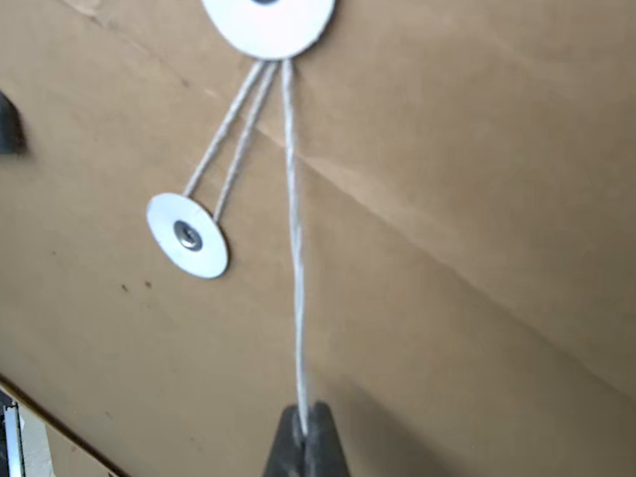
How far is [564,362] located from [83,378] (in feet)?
0.629

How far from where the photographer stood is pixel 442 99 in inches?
2.35

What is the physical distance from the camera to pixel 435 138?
0.207 feet

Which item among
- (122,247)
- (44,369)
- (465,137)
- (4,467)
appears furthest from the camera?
(4,467)

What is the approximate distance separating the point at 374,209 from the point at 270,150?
0.021 m

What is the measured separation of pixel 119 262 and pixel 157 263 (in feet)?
0.055

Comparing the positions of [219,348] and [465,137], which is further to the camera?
[219,348]

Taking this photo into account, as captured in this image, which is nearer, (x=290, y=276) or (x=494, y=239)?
(x=494, y=239)

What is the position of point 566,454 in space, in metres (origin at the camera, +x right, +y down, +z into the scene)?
(0.045, 0.036, 0.086)

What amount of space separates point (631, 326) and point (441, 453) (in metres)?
0.053

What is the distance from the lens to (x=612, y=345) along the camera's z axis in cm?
6.9

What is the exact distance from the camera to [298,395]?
110mm

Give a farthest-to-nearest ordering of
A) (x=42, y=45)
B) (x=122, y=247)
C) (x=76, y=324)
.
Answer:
(x=76, y=324), (x=122, y=247), (x=42, y=45)

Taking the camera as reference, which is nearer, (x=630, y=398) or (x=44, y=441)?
(x=630, y=398)

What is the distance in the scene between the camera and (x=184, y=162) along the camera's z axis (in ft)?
0.297

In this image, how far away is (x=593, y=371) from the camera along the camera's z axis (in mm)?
73

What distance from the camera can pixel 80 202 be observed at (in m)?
0.118

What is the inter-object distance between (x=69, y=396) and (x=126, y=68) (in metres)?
0.191

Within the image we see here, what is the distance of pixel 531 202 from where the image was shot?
2.45 inches

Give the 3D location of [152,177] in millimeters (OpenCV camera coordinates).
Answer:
(-39, -14, 98)

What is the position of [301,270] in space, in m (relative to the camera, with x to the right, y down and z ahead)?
(-0.003, 0.006, 0.091)

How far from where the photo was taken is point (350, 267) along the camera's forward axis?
8.5 centimetres

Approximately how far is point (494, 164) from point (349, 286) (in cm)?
3.7
